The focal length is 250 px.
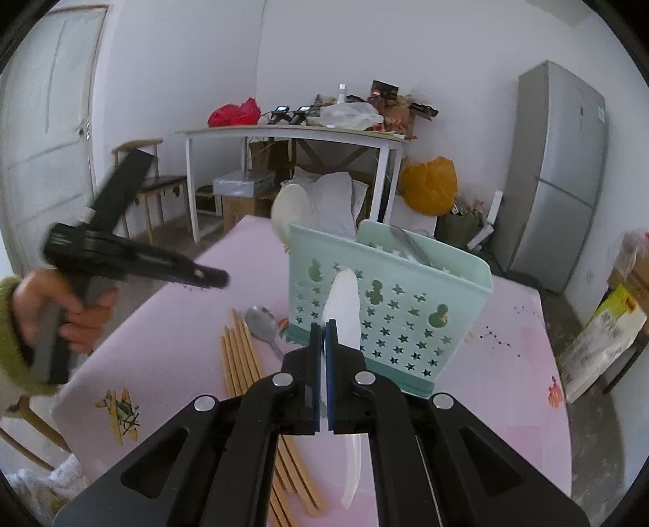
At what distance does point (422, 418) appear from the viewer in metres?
0.06

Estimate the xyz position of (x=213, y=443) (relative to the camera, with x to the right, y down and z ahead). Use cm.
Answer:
(-3.2, 5.2, 5.3)

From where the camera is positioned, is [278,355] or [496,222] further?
[496,222]

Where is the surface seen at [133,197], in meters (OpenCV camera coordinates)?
(-0.153, -0.054, 0.154)

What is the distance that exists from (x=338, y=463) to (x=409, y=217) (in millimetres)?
1715

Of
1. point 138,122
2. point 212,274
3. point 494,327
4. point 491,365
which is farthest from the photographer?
point 138,122

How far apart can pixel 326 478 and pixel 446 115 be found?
228.9cm

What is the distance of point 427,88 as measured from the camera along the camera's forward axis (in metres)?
1.51

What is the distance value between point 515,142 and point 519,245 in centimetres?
90.7

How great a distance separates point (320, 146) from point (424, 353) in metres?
2.10

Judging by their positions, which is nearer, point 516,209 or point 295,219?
point 295,219

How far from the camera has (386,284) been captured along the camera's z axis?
0.659 feet

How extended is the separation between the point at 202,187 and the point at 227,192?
811mm

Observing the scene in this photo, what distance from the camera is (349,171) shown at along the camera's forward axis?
1.79m

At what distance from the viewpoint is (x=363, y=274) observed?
0.681 feet

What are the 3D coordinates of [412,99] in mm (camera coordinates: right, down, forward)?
(690, -1279, 1562)

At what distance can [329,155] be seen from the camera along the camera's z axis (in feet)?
6.52

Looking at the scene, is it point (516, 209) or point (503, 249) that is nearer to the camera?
point (516, 209)

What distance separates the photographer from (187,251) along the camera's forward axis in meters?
1.40

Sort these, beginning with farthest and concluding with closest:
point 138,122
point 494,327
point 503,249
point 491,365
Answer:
point 503,249, point 138,122, point 494,327, point 491,365

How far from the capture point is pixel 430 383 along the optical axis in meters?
0.22

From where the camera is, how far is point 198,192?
1862 mm

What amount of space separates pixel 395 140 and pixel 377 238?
2.615 ft
